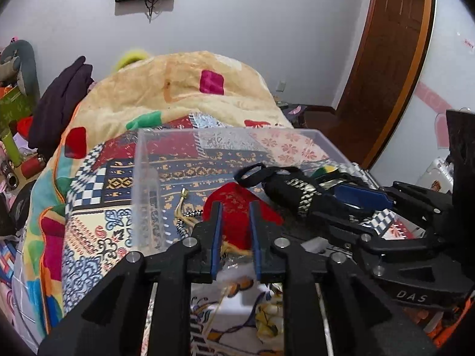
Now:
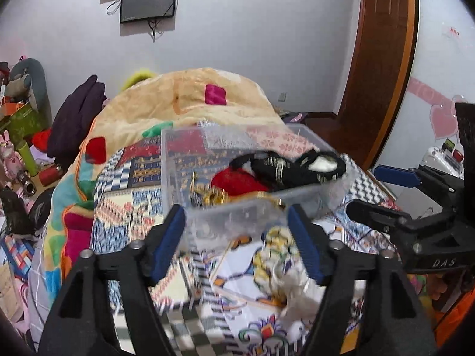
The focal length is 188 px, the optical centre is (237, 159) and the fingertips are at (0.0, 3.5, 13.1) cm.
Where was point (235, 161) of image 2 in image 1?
[240, 173]
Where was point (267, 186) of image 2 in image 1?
[281, 214]
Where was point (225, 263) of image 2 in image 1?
[220, 314]
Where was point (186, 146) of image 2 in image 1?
[175, 146]
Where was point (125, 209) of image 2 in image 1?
[96, 235]
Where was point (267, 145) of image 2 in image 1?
[268, 144]
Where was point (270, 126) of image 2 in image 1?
[272, 123]
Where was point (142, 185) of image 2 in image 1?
[118, 201]
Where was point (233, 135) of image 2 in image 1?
[230, 132]
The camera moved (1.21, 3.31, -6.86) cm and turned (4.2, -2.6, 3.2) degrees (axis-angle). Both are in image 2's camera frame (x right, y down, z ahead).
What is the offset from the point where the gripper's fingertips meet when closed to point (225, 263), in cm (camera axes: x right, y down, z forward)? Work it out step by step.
In image 1: (220, 314)
Lens distortion: too large to triangulate
Depth by eye ~ 18.3 cm
Right of the camera ~ -1.4 cm
Down from the camera ~ 11.4 cm
Offset = (right, down, depth) - fingertips = (-1.4, 11.4, 18.3) - (0.0, 3.5, 13.1) = (-1.4, 7.9, 5.2) cm
Would closing now pinch that exact spot? no
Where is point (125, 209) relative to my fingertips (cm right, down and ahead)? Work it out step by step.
In image 1: (96, 235)
Lens distortion: too large to triangulate
Depth by eye ~ 21.7 cm
Right of the camera ~ -15.4 cm
Down from the camera ~ 6.9 cm
Offset = (right, down, depth) - fingertips = (-15.4, 6.9, 21.7) - (0.0, 3.5, 13.1) = (-15.4, 3.4, 8.6) cm
Would closing now pinch that exact spot? no
